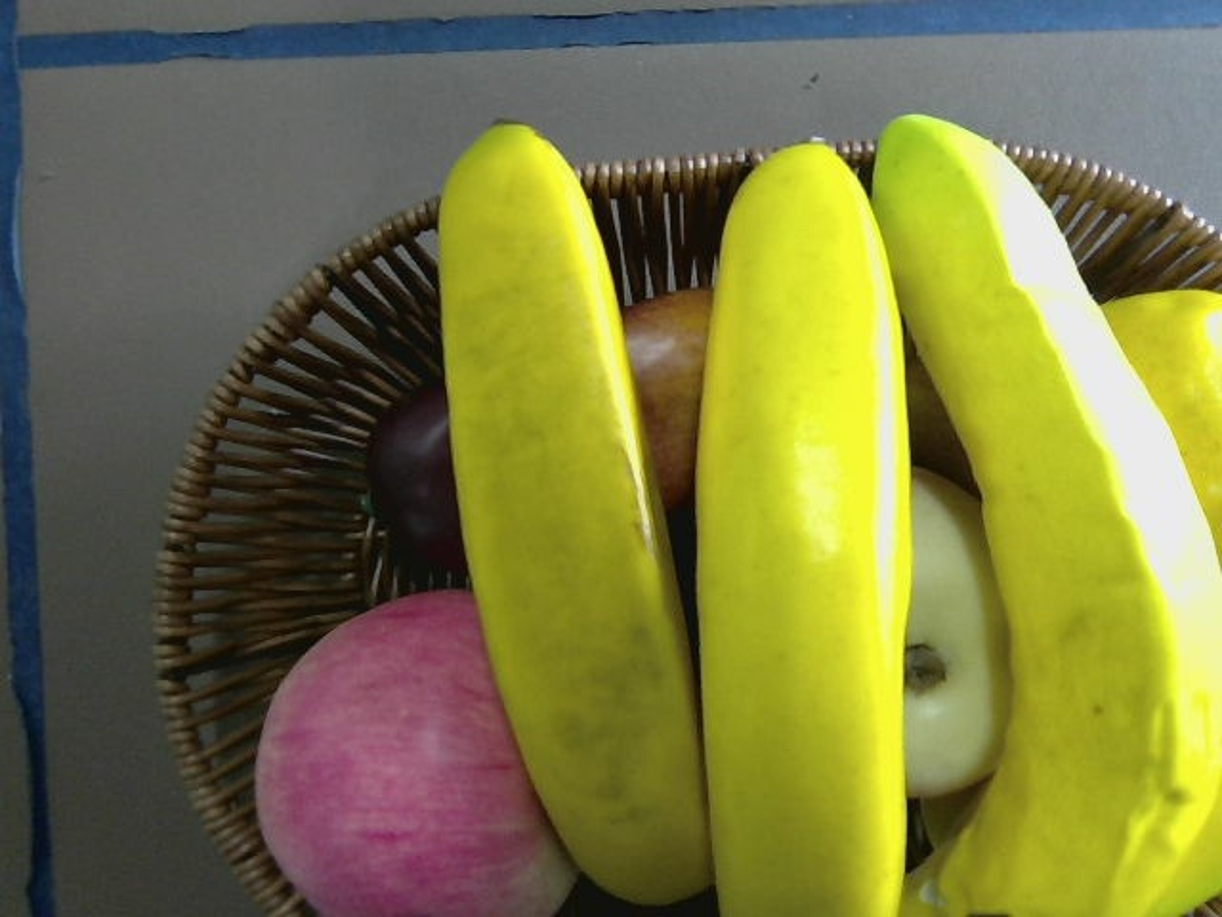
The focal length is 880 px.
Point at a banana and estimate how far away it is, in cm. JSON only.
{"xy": [575, 587], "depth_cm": 16.6}
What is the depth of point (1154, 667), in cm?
16.0
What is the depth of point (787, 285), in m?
0.171
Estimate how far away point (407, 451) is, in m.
0.213
